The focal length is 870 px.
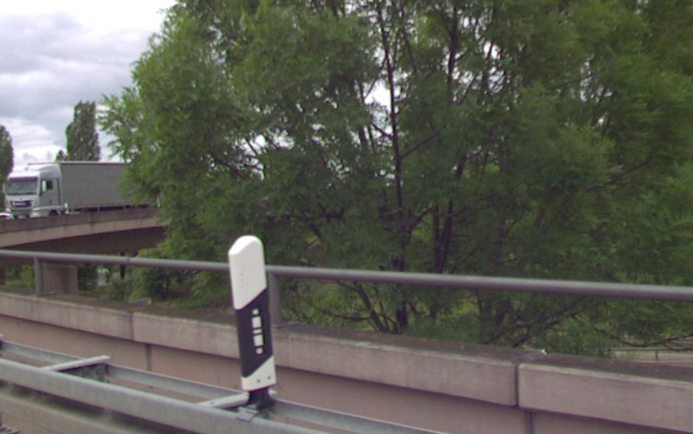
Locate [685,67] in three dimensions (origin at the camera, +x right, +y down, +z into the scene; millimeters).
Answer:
(3153, -1358, 8179)

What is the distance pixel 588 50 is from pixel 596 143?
0.82 meters

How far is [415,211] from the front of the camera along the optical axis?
8.32 meters

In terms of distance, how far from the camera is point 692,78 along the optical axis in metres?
8.19

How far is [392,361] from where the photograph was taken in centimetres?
4157

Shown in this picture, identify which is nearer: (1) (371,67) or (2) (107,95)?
(1) (371,67)

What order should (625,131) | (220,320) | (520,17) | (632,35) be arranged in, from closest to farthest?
(625,131) < (520,17) < (632,35) < (220,320)

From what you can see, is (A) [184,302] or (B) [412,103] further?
(A) [184,302]

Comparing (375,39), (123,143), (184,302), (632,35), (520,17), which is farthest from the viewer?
(184,302)

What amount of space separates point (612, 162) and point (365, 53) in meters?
2.11

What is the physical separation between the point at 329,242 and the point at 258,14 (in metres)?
1.86

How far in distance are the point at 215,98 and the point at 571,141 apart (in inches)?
112

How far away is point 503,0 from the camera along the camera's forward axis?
22.4ft

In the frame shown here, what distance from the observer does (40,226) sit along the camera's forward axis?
4407 centimetres

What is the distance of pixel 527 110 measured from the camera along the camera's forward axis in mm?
6837

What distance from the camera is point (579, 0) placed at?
728 cm

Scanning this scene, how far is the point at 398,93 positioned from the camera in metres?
7.27

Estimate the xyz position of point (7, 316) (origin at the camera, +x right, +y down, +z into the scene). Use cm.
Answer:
(-300, 86, 768)

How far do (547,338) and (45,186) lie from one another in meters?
51.7

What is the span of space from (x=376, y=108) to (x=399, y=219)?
6.74 ft

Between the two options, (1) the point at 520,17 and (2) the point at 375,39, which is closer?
(2) the point at 375,39

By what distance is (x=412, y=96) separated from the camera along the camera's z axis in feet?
26.8

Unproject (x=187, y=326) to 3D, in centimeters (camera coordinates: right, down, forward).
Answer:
(-1243, 829, 6845)
